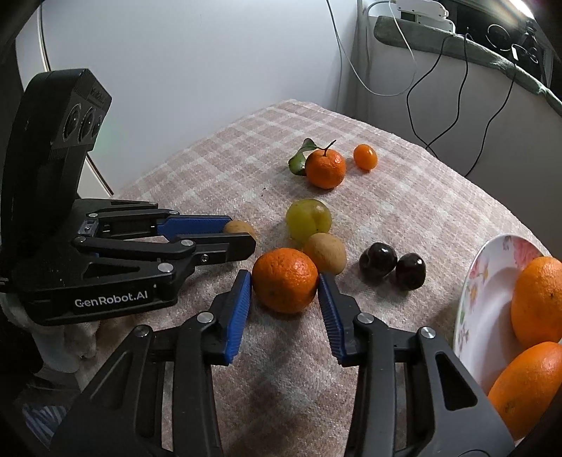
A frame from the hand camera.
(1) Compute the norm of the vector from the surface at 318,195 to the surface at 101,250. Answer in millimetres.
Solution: 171 millimetres
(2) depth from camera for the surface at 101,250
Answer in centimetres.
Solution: 7.6 centimetres
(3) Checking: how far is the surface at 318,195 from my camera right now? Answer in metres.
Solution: 0.193 metres
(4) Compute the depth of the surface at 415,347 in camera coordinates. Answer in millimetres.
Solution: 61 millimetres
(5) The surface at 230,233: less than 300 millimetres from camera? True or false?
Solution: true
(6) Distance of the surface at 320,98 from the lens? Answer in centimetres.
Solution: 44.1 centimetres
